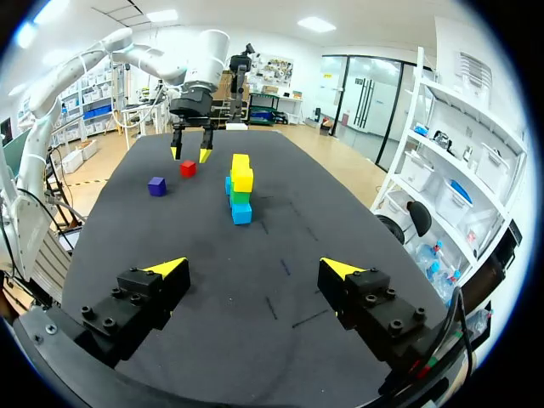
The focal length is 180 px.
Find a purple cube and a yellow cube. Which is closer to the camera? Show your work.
Purple cube: at (157, 184), depth ≈ 33.7 cm
Yellow cube: at (242, 176), depth ≈ 28.9 cm
Comparison: 28.9 < 33.7
Answer: yellow cube
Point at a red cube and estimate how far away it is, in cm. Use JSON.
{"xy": [188, 167], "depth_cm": 41.3}
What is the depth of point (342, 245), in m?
0.304
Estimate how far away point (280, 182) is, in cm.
45.8
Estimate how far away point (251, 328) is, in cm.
17.6
